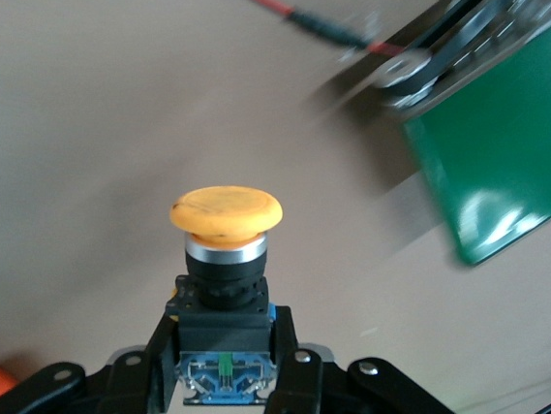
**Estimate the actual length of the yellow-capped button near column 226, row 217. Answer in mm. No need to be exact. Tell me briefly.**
Estimated 37 mm.

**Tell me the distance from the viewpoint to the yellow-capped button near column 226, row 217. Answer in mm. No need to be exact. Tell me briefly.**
Maybe 117 mm.

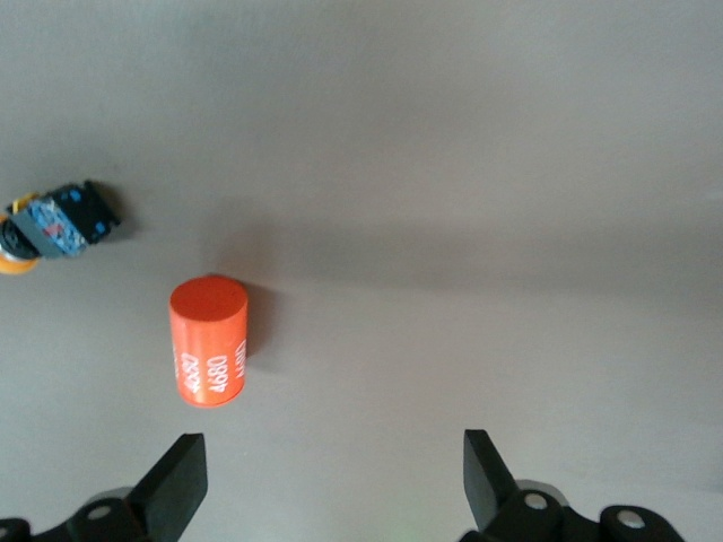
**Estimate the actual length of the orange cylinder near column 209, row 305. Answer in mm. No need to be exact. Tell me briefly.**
Estimated 88 mm.

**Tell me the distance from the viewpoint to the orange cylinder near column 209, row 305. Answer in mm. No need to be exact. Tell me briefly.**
Maybe 262 mm.

